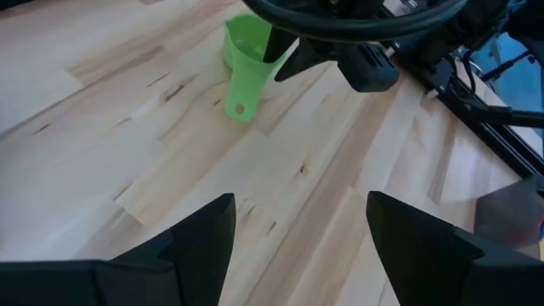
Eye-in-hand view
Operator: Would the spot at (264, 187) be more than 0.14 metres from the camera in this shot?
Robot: Yep
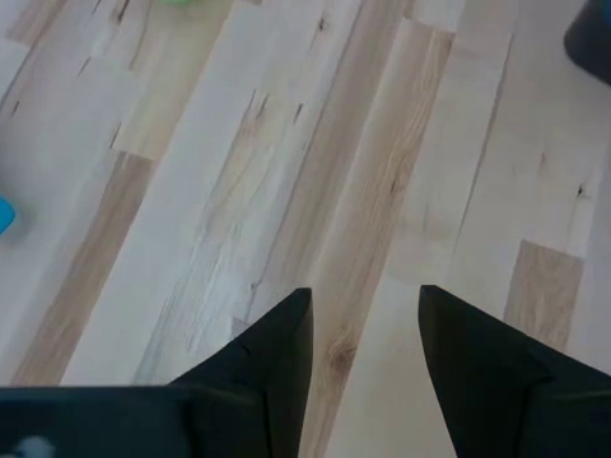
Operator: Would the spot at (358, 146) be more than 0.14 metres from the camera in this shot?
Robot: Yep
